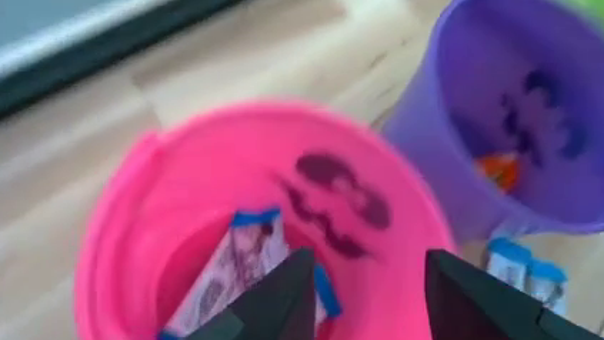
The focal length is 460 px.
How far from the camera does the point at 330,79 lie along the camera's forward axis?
347mm

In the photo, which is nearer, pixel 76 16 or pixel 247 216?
pixel 247 216

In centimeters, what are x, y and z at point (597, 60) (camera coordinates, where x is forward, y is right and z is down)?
(27.4, 18.1, -6.7)

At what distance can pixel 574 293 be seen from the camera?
1.095 ft

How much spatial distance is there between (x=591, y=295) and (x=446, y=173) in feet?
0.689

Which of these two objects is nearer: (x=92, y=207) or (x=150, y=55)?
(x=92, y=207)

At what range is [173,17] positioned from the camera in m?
0.318

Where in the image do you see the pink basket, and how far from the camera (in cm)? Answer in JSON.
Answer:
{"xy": [154, 240], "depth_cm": 23.2}

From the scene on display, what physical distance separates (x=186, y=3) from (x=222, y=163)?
0.517 feet

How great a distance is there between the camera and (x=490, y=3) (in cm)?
26.5

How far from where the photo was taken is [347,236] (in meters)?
0.267

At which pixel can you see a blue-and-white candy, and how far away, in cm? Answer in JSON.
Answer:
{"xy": [226, 276], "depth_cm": 26.2}

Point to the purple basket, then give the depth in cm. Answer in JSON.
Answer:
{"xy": [554, 83], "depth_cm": 30.0}

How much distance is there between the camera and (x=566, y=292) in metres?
0.332

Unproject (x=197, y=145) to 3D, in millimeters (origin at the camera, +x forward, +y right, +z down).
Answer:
(197, -43, -10)

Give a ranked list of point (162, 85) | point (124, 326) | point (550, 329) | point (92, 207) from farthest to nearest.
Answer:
point (162, 85) → point (92, 207) → point (124, 326) → point (550, 329)

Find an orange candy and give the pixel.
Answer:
(496, 170)

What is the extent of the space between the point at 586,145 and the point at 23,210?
0.344 meters

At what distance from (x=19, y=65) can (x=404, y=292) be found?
0.257 m

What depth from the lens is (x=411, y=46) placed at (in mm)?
376

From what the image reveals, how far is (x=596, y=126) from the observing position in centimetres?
28.3
